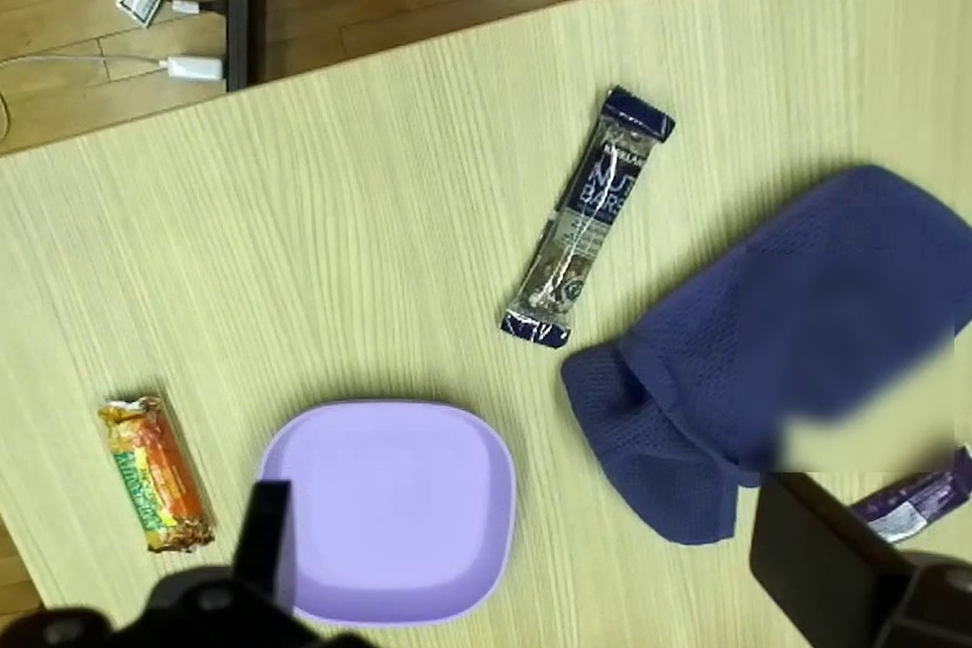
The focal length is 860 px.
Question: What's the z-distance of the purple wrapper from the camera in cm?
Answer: The distance from the camera to the purple wrapper is 62 cm.

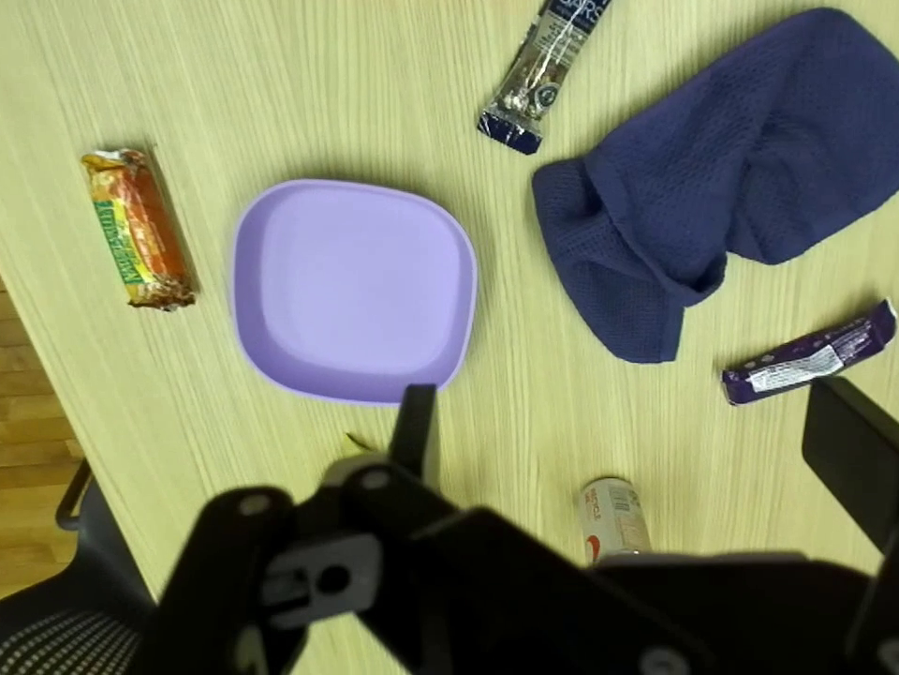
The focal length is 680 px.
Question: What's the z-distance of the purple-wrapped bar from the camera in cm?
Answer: The distance from the camera to the purple-wrapped bar is 56 cm.

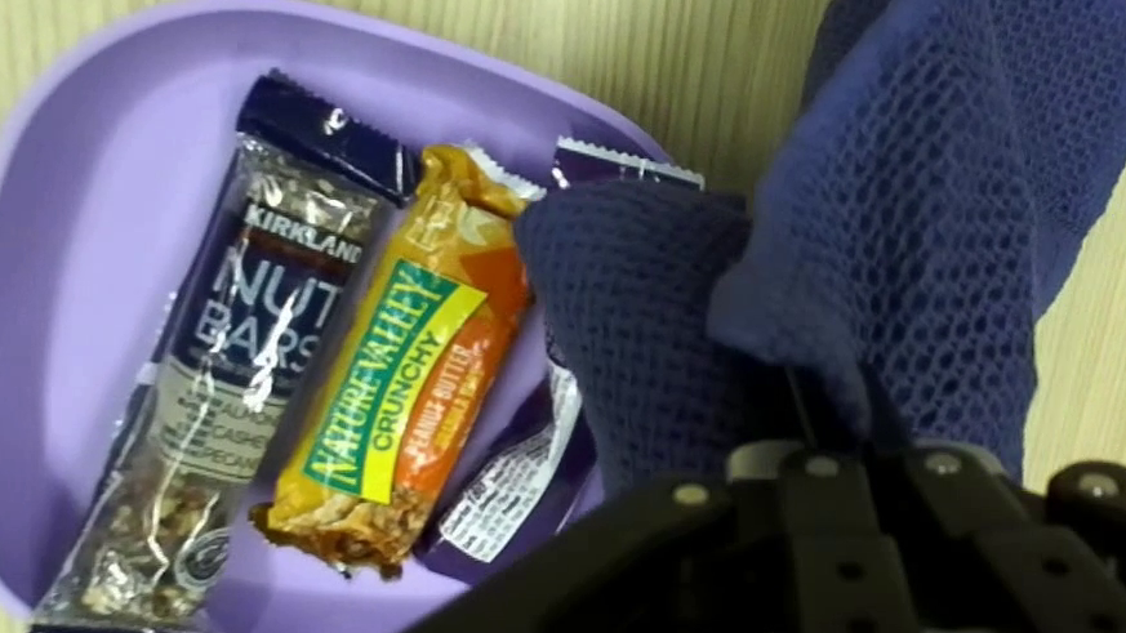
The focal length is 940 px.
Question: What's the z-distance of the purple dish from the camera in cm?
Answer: The distance from the camera to the purple dish is 24 cm.

